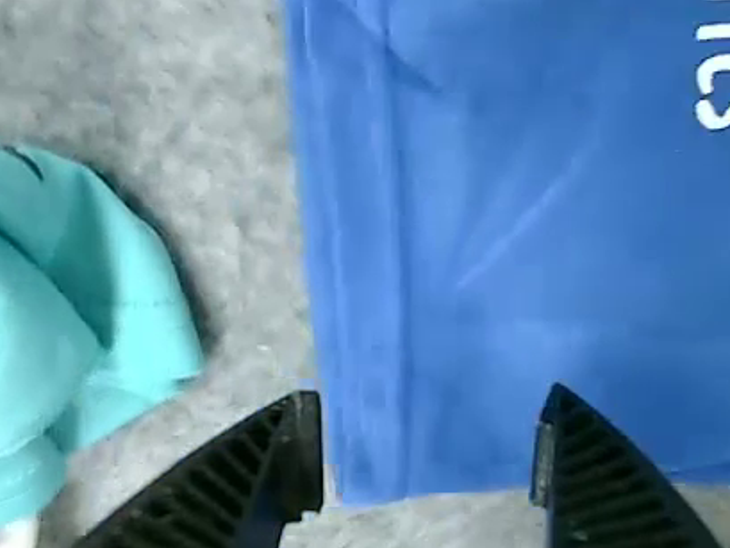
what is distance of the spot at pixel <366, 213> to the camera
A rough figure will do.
0.18 m.
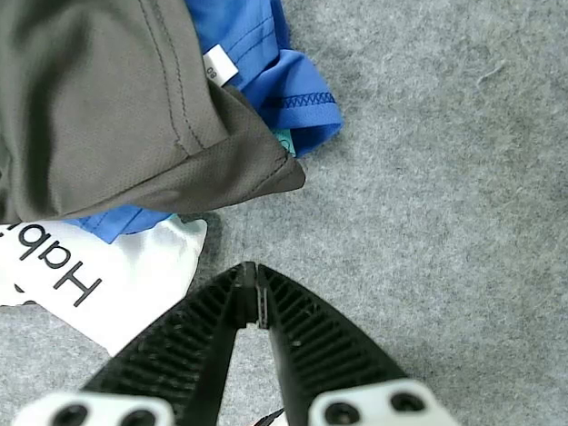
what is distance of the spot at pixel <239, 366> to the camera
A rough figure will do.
0.28 m.
